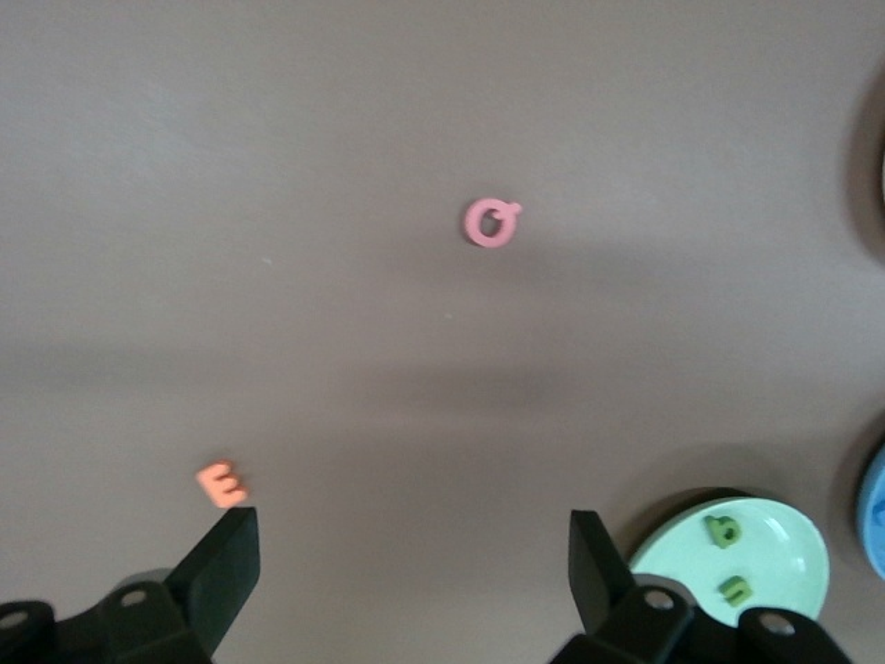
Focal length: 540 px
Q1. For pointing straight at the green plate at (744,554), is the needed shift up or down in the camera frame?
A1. Looks like down.

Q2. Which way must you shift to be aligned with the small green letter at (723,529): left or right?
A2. Right, judging by the image.

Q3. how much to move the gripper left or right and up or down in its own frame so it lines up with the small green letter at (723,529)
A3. Move the gripper 246 millimetres right and 126 millimetres down.

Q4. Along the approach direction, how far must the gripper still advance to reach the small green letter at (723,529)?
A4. Something like 279 millimetres.

